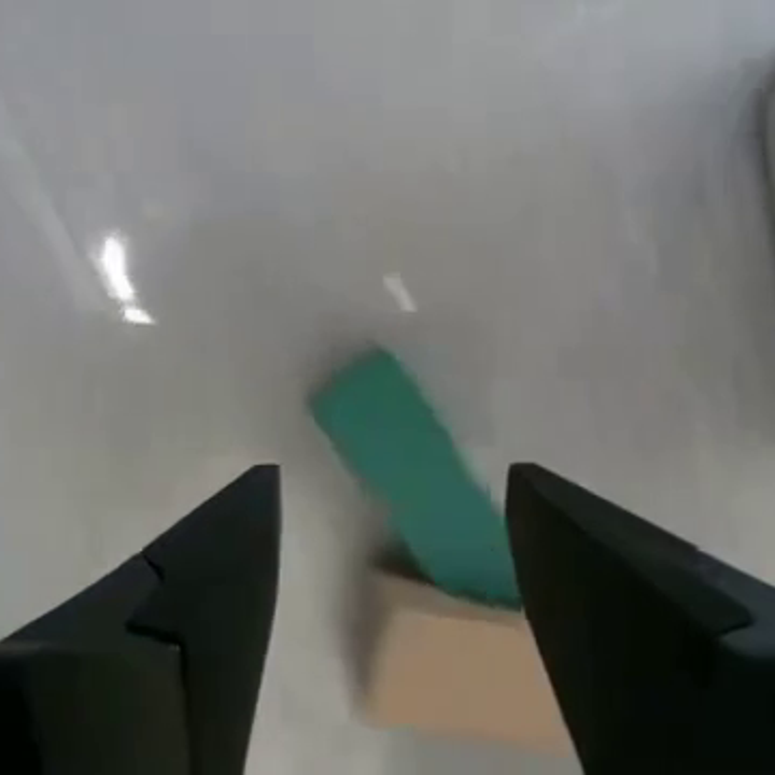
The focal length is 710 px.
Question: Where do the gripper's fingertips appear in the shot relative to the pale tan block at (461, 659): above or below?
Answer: Above.

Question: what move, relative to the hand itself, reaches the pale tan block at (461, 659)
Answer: 2 cm right, 6 cm down and 4 cm forward.

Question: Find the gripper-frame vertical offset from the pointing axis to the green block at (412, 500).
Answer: 3 cm down.

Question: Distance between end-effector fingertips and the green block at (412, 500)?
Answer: 6 cm.

